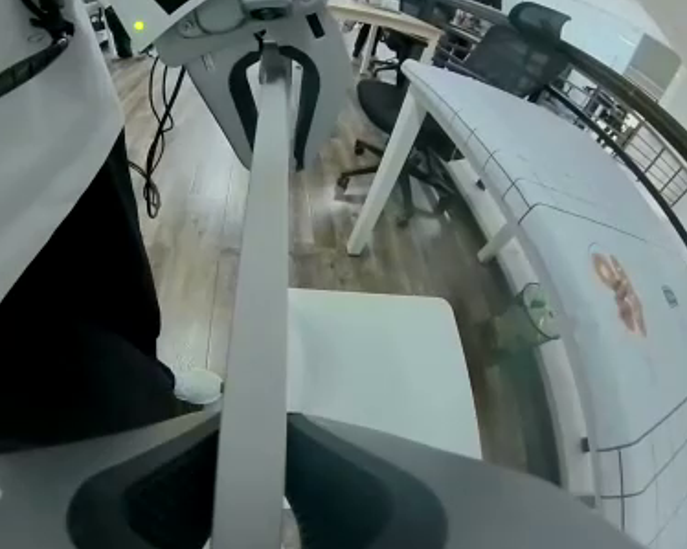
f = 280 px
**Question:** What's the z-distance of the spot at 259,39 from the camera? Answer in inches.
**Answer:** 5.6

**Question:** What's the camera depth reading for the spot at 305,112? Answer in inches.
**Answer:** 7.3

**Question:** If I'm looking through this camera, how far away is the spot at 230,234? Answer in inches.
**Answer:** 43.6

